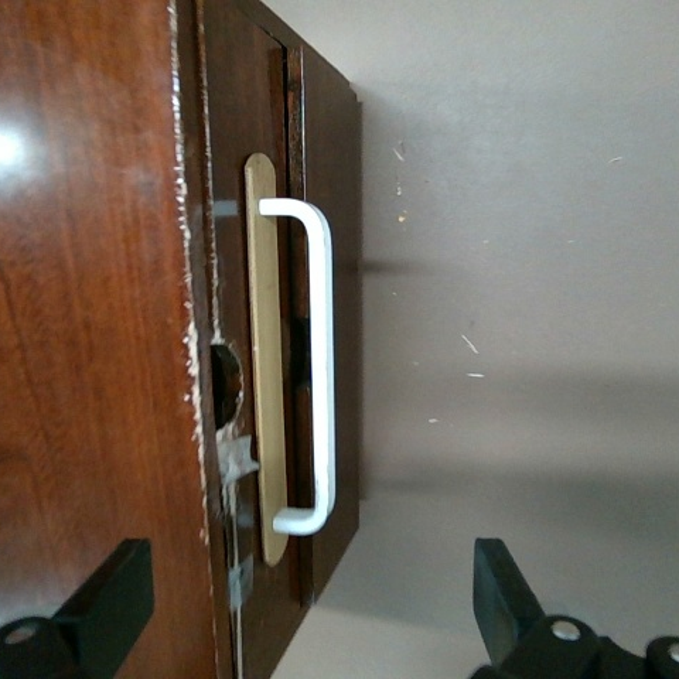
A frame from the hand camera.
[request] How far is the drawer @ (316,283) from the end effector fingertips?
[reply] 12.3 cm
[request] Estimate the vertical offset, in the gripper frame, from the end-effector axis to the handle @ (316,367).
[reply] 4.4 cm up
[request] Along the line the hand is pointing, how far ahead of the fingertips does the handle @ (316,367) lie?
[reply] 9.6 cm
